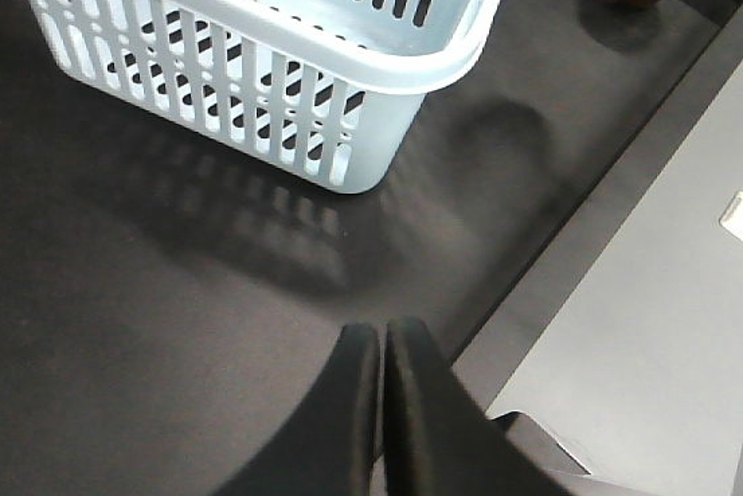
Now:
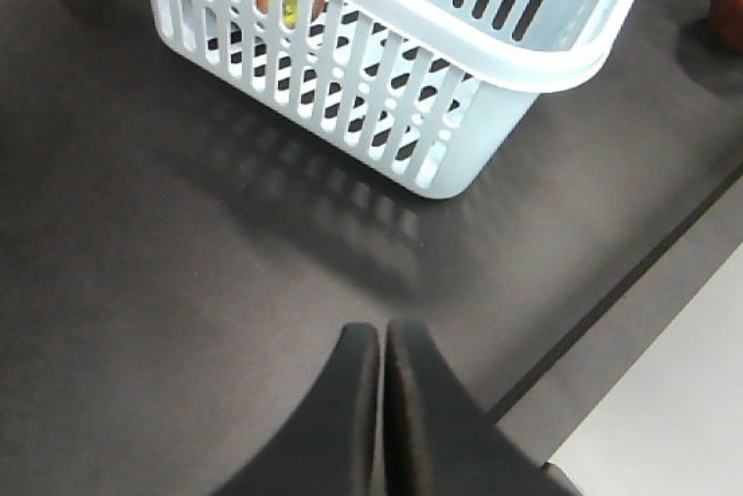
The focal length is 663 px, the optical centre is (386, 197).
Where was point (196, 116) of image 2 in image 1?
[110, 142]
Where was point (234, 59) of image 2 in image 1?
[135, 80]
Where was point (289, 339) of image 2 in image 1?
[225, 348]
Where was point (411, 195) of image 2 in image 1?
[329, 193]
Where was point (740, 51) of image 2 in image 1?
[639, 6]
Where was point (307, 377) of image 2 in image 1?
[246, 381]
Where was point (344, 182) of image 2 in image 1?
[262, 188]
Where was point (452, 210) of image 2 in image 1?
[369, 201]
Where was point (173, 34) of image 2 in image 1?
[71, 63]
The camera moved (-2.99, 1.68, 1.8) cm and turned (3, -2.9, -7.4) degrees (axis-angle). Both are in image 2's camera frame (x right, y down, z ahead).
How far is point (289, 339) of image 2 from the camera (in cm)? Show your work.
Same point in image 1: (225, 348)
Lens distortion: small
With the camera's turn undone = (225, 348) rotated by (-3, 2.9, 7.4) degrees = (238, 363)
Parallax in x = 238 − 289 = -51 px
Pixels from centre = 238 − 386 = -148 px
Depth = (focal length × move right − pixels from centre × move ahead) ÷ parallax = (663 × (-2.99) − (-148) × 1.8) ÷ (-51) = (-1982.37 − (-266.4)) ÷ (-51) = -1715.97 ÷ (-51) = 33.6 cm
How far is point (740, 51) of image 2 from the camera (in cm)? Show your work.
Same point in image 1: (639, 6)
Lens distortion: small
With the camera's turn undone = (639, 6) rotated by (-3, 2.9, 7.4) degrees = (695, 76)
Parallax in x = 695 − 740 = -45 px
Pixels from centre = 695 − 386 = 309 px
Depth = (focal length × move right − pixels from centre × move ahead) ÷ parallax = (663 × (-2.99) − 309 × 1.8) ÷ (-45) = (-1982.37 − 556.2) ÷ (-45) = -2538.57 ÷ (-45) = 56.4 cm
